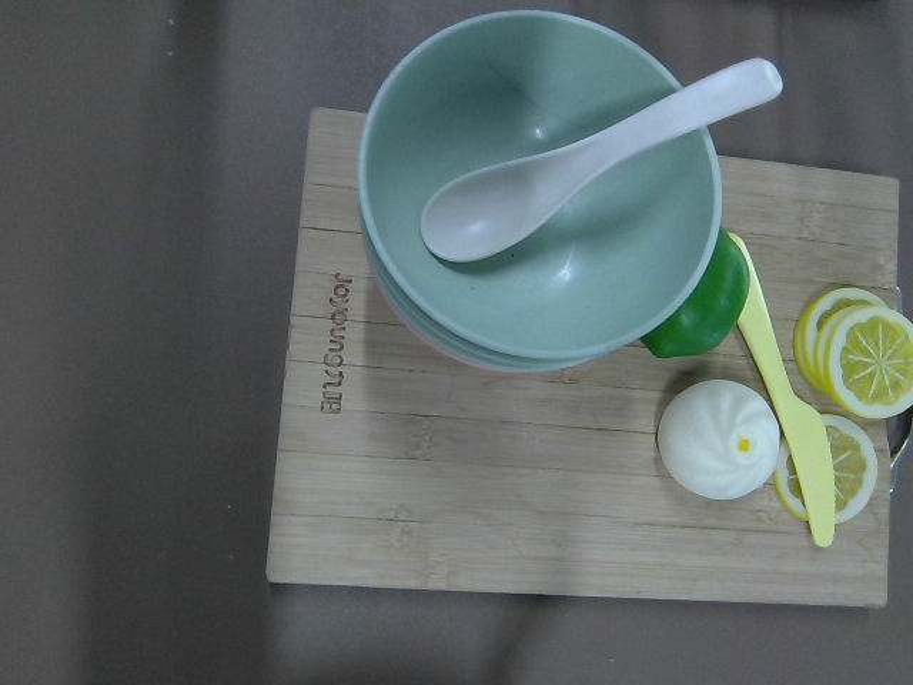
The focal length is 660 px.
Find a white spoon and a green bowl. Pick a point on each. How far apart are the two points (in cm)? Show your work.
White spoon: at (487, 210), depth ≈ 28.1 cm
Green bowl: at (502, 86), depth ≈ 28.0 cm
Offset across the image ≈ 5.3 cm
Depth offset = 28.1 - 28.0 = 0.1 cm
Total distance = sqrt(offset across the image^2 + depth offset^2) = sqrt(5.3^2 + 0.1^2) = 5.3 cm
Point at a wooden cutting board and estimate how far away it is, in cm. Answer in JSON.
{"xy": [432, 471], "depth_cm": 33.7}
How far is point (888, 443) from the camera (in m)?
0.369
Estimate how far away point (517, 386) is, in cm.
34.5
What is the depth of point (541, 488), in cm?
34.4
